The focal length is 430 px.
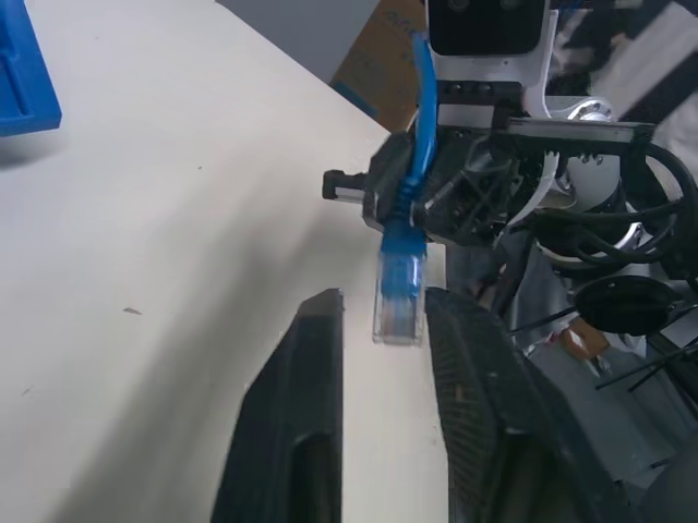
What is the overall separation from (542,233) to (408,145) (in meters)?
0.197

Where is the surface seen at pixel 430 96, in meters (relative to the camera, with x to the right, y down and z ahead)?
(0.024, -0.049, 0.126)

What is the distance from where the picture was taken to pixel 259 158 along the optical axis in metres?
0.306

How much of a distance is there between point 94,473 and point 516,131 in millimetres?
166

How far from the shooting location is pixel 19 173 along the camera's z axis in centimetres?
17.8

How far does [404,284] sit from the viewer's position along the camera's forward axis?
0.332 feet

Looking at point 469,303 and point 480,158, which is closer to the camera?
point 469,303

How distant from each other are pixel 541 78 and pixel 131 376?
176 mm

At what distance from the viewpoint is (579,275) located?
1.018ft

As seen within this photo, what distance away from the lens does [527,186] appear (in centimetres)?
15.0

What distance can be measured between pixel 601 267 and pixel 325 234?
0.195 metres

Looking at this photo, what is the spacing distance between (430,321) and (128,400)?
108mm

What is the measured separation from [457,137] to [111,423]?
143mm

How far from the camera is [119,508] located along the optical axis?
12.0cm

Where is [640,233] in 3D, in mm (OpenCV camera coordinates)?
(191, -20, 278)

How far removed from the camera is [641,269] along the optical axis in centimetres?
28.9

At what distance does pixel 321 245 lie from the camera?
275mm

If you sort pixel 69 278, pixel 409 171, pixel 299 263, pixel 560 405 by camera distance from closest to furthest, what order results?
pixel 560 405
pixel 409 171
pixel 69 278
pixel 299 263

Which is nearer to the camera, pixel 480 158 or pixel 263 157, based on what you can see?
pixel 480 158

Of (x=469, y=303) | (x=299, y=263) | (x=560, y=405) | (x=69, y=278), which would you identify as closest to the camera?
(x=560, y=405)

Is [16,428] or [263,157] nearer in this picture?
[16,428]

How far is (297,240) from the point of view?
0.265 metres

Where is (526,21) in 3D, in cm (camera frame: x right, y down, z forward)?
(5.9, -8.1, 14.1)
